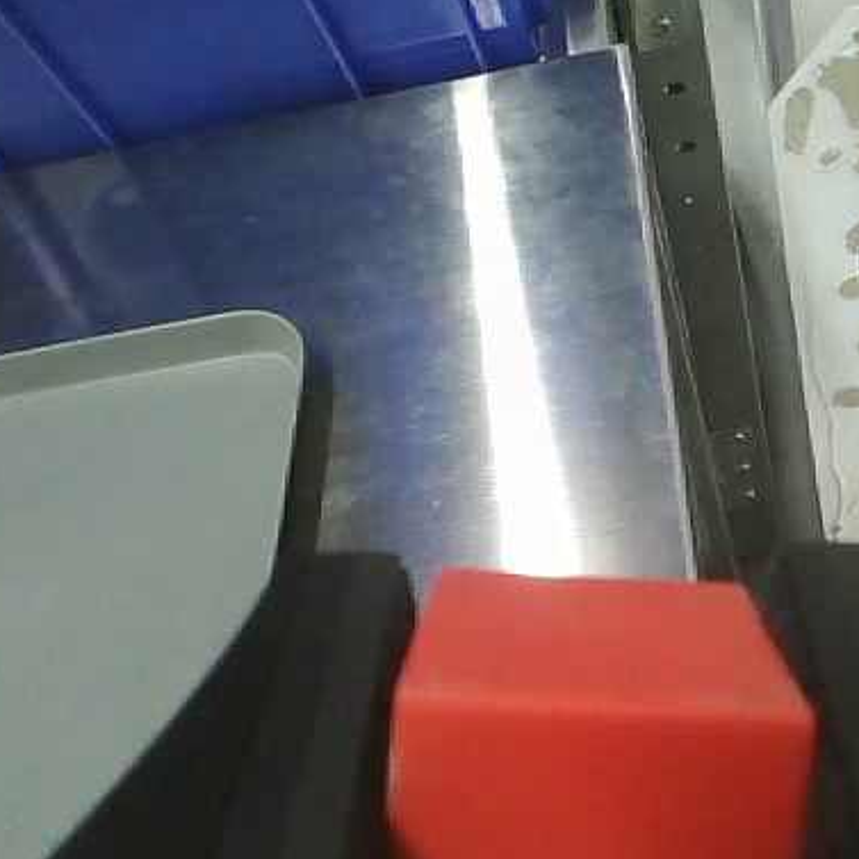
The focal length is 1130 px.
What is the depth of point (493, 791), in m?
0.086
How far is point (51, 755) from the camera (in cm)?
35.4
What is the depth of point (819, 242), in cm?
90.8
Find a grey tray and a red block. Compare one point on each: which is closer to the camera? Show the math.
Grey tray: pixel (74, 502), depth ≈ 42.2 cm
Red block: pixel (604, 743), depth ≈ 8.5 cm
Compare the depths: 8.5 < 42.2
Closer: red block
